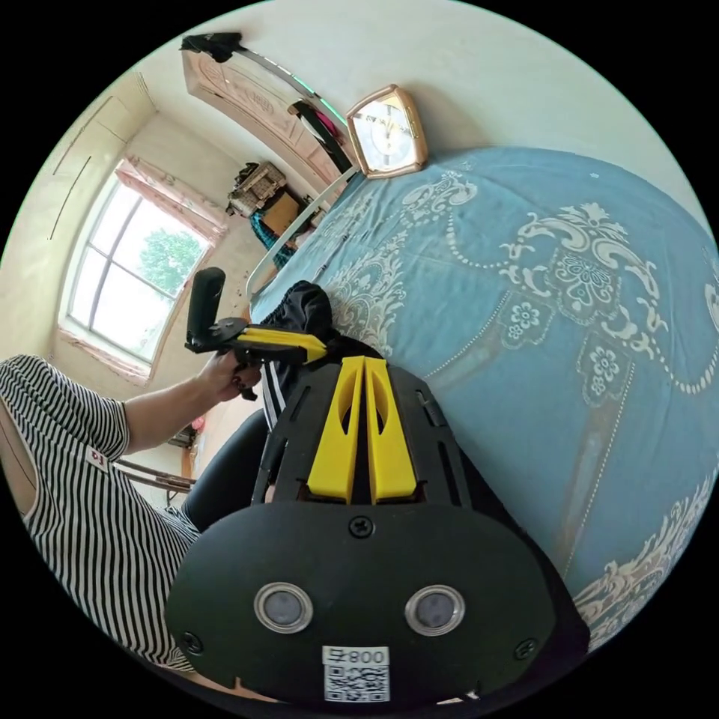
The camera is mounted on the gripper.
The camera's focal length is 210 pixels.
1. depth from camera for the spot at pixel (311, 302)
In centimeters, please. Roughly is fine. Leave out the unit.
60
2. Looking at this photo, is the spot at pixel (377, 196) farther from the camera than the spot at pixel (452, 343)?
yes
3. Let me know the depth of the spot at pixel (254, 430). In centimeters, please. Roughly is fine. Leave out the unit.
56
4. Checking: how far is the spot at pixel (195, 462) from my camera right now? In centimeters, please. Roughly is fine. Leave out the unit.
327
